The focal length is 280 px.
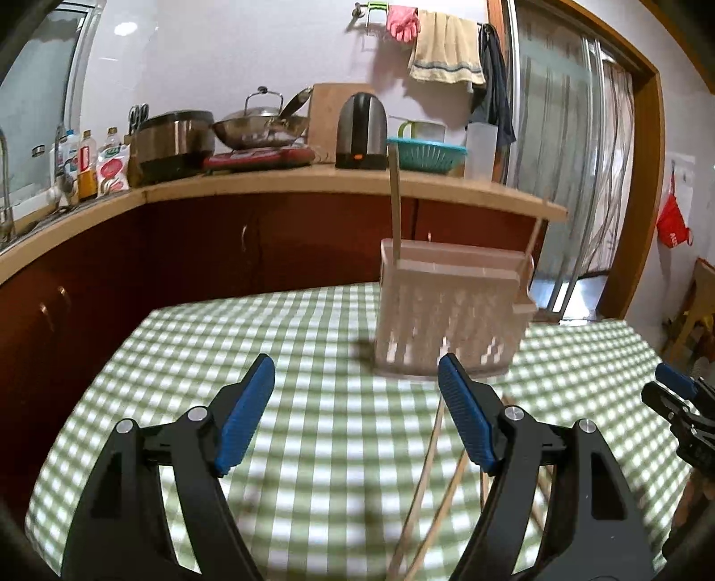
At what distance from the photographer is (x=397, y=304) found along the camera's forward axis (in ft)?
0.86

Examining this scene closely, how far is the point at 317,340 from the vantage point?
36.7cm

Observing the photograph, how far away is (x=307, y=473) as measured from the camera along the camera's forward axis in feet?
0.65

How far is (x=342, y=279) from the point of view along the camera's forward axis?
0.67 m

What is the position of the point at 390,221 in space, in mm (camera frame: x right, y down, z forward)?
(76, -152, 601)

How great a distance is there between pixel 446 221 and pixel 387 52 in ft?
2.78

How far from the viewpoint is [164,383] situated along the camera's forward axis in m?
0.26

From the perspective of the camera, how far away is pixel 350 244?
0.63 meters

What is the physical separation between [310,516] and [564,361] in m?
0.40

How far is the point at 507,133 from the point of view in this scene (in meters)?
0.88

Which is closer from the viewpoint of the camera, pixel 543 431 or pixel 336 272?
pixel 543 431

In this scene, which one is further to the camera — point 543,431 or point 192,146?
point 192,146

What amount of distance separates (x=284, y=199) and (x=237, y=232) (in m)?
0.15

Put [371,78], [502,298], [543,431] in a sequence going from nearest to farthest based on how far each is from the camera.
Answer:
[543,431]
[502,298]
[371,78]

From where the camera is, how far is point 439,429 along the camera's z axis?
0.803 feet

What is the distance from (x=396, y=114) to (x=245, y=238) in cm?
79.5

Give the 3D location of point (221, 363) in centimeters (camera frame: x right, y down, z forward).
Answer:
(-17.1, 9.4, 31.0)

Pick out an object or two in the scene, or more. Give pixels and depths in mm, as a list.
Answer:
- kitchen counter (313, 183): 552 mm
- green-checked tablecloth (313, 402): 272 mm
